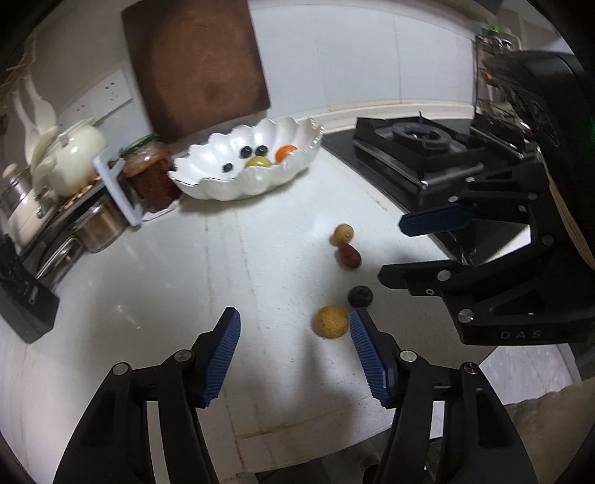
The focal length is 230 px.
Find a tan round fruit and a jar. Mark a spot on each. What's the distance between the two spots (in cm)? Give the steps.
Tan round fruit: at (331, 318), depth ~ 17.3 cm
Jar: at (147, 157), depth ~ 32.0 cm
Offset across the image ~ 36.6 cm
Depth offset = 32.0 - 17.3 = 14.7 cm
Total distance = sqrt(offset across the image**2 + depth offset**2) = sqrt(36.6**2 + 14.7**2) = 39.4 cm
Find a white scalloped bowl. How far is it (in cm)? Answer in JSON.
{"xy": [197, 185], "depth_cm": 28.9}
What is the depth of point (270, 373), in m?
0.17
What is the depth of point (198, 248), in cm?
29.4
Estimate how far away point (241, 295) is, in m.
0.23
